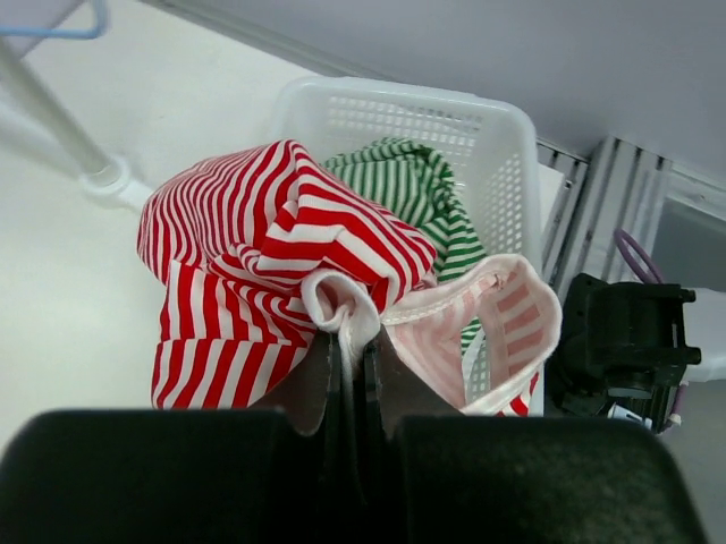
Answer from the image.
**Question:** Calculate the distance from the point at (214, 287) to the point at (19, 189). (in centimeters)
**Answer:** Straight line: 49.3 cm.

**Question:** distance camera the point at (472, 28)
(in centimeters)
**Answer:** Close to 53.5 cm.

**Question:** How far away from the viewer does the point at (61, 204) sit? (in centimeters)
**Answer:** That's 49.5 cm.

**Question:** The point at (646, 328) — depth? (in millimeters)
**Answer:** 333 mm.

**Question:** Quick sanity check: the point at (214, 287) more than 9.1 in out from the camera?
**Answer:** nope

